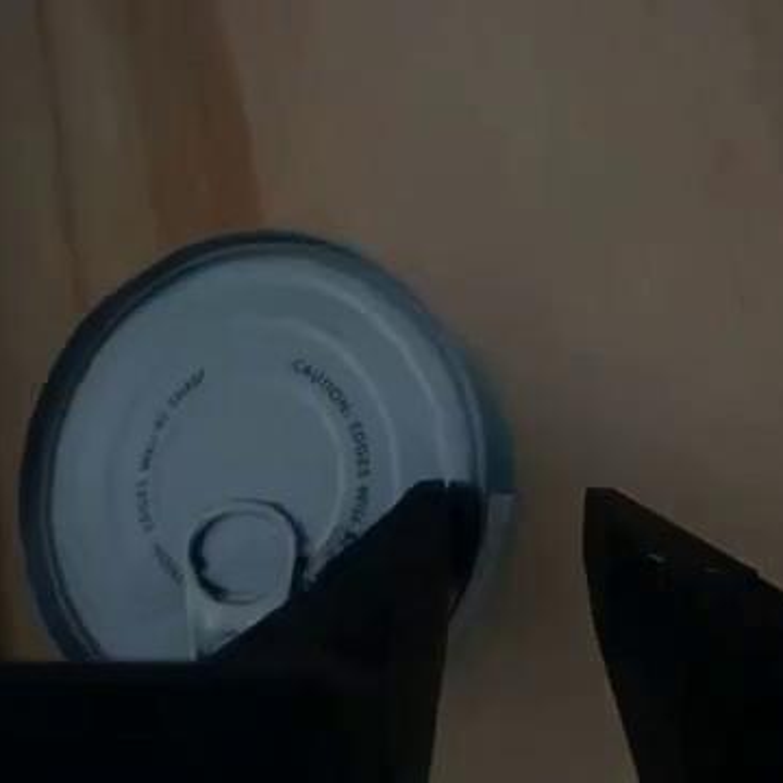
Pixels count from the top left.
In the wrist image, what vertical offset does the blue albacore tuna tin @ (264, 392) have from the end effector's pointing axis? up 1.7 cm
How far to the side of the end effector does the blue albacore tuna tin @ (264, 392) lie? left 4.4 cm
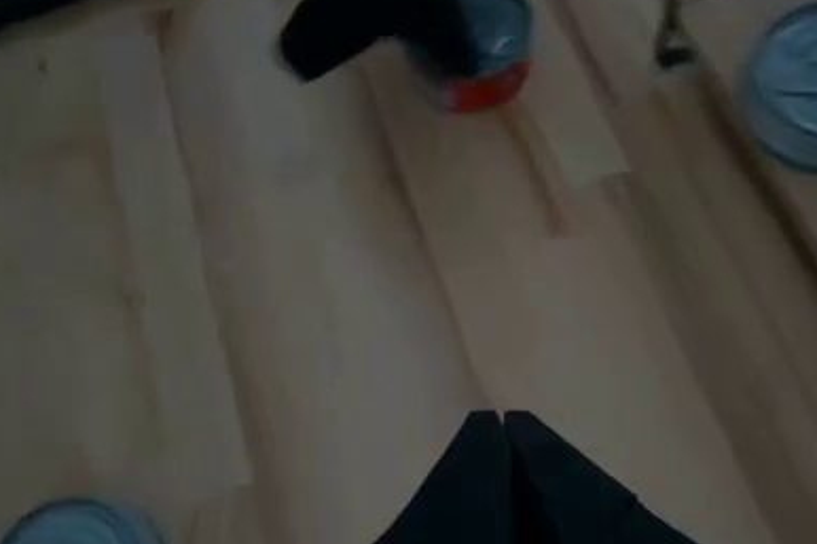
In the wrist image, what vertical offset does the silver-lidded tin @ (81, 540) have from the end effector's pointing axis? down 17.9 cm
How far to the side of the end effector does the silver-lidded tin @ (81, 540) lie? left 19.4 cm
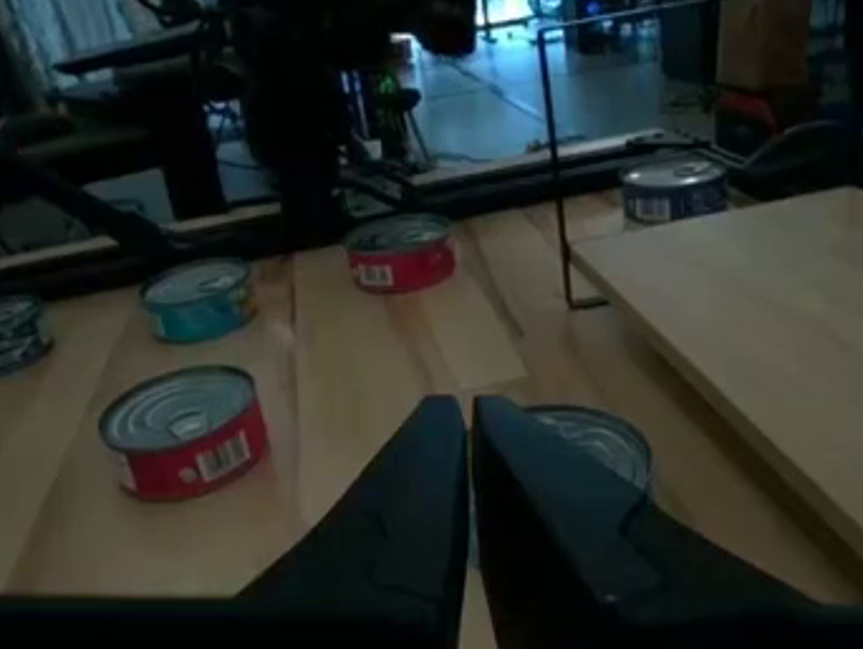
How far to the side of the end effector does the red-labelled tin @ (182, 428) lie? left 11.6 cm
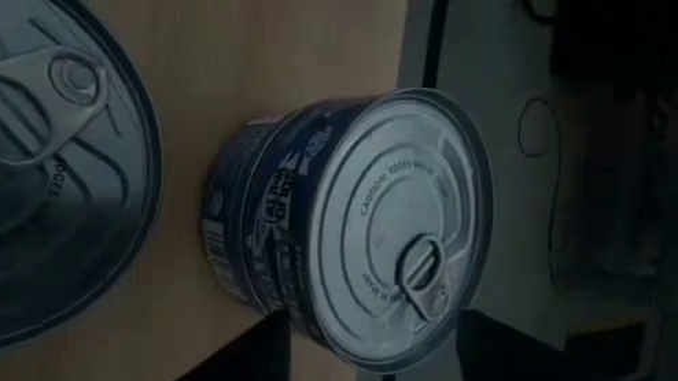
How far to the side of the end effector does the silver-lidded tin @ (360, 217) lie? left 0.2 cm
